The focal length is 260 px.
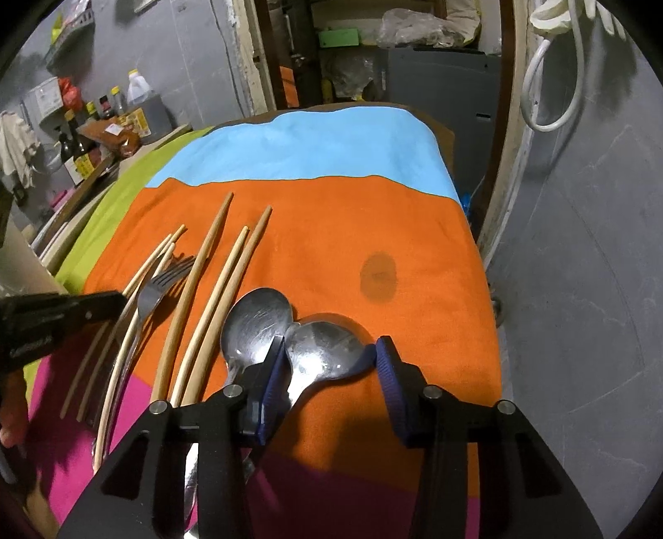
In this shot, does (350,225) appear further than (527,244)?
No

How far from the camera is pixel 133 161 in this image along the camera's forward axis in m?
0.462

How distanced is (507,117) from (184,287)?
32.41 inches

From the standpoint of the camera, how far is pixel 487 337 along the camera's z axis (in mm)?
114

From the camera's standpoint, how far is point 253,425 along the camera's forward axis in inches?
2.37

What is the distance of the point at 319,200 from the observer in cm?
18.7

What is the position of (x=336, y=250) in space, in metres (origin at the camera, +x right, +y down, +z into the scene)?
(0.003, -0.011, 0.156)

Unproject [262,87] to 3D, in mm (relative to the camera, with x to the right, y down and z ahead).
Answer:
(-178, -476, 529)

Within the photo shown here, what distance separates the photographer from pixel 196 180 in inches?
9.69

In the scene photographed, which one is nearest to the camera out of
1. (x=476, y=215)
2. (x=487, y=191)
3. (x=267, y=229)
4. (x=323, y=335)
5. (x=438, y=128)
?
(x=323, y=335)

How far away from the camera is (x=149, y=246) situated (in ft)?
0.620

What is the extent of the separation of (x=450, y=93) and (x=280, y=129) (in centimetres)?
83.3

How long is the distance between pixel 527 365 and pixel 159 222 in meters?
0.966

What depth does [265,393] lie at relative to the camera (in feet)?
0.240

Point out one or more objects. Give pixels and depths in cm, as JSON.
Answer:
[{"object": "steel spoon", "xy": [323, 348], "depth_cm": 10.3}, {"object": "dark stain", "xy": [378, 275], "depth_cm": 14.0}]

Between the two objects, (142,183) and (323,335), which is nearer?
(323,335)

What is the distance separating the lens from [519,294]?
718mm

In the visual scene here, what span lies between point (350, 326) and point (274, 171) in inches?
6.87
